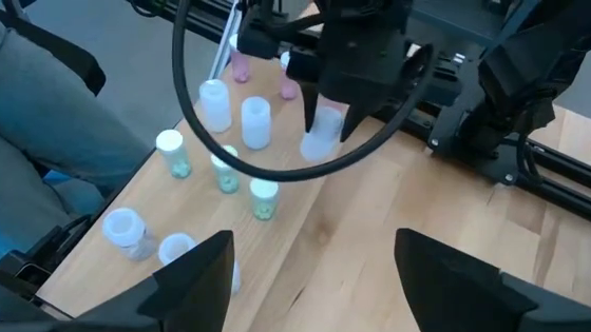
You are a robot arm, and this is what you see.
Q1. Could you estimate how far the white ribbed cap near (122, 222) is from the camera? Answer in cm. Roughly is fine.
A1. 31cm

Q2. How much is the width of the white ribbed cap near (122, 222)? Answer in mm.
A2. 37mm

